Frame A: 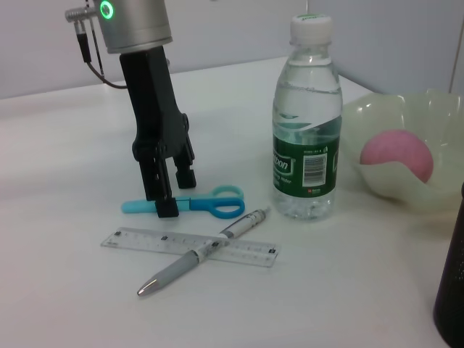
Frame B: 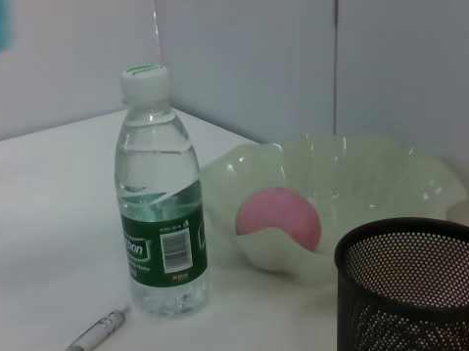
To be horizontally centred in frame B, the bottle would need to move right.
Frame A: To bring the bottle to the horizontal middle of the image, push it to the left.
